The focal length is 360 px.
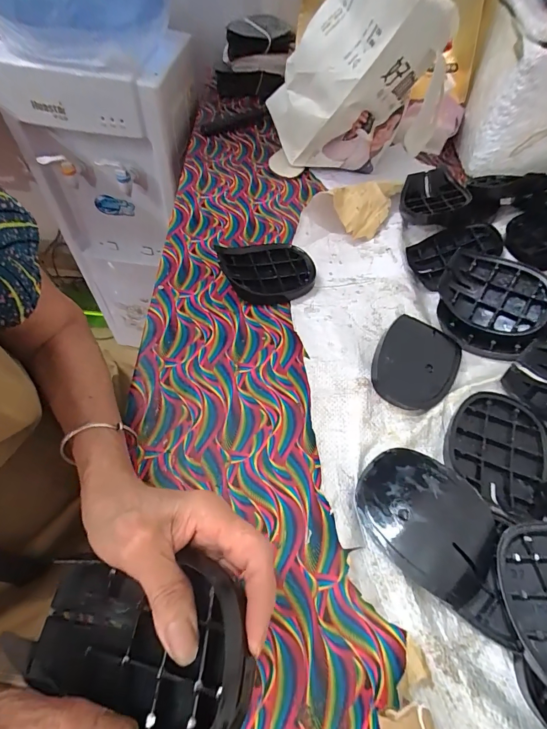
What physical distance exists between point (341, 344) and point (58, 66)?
62.0 cm

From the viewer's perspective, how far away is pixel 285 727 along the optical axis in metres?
0.251

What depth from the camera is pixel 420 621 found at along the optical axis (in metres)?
0.282

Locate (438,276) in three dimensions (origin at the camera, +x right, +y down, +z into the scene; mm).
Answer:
(221, -118, 479)

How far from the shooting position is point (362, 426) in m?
0.369

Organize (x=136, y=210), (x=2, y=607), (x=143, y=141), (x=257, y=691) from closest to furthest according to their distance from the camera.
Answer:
(x=257, y=691) → (x=2, y=607) → (x=143, y=141) → (x=136, y=210)

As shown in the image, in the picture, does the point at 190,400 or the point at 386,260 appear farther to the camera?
the point at 386,260

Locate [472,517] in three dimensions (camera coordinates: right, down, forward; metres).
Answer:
(0.160, 0.123, 0.289)

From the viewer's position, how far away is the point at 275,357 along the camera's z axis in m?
0.409

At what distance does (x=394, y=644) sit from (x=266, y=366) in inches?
10.63

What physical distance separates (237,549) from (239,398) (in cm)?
19.0

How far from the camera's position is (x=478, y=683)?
268 millimetres

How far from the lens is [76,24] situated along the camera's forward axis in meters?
0.520

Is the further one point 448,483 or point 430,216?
point 430,216

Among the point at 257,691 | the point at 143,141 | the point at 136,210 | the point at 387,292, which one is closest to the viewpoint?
the point at 257,691

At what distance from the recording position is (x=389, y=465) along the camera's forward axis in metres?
0.329

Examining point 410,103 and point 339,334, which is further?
point 410,103

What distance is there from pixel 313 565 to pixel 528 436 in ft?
0.820

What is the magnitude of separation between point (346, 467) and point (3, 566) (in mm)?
319

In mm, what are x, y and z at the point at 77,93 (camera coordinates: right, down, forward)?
(-316, -435, 578)

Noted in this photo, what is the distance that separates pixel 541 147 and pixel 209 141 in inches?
23.20

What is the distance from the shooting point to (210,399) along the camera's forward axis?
37.8 cm

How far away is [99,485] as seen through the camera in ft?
0.764
